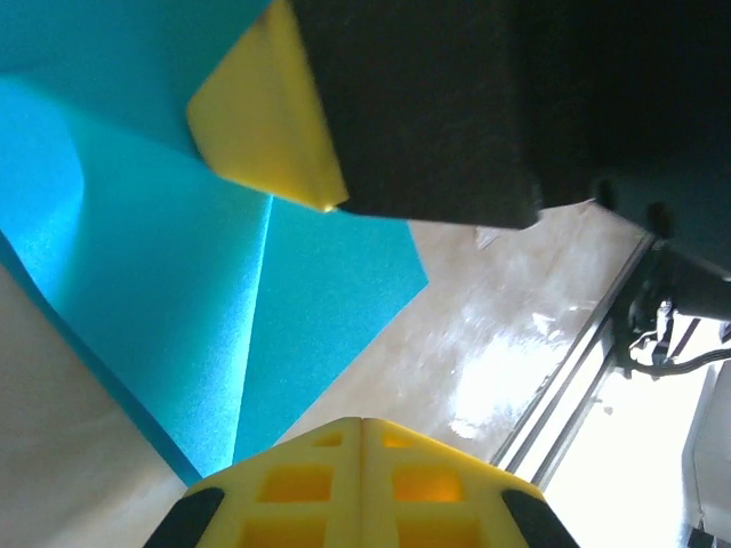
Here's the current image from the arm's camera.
Note to self: check how much farther pixel (673, 460) is from the camera than pixel (433, 167). Tell me briefly. Just about 411 mm.
Note to self: check how much farther pixel (216, 236) is from the camera than pixel (584, 183). Tell me briefly. Just about 22 mm.
Note to self: check how much farther pixel (563, 419) is from the camera than the sheet seen at (229, 297). Tell me briefly. Just about 154 mm.
Note to self: check how much farther pixel (556, 380) is from the camera than pixel (249, 373). Tell me briefly. Just about 134 mm.
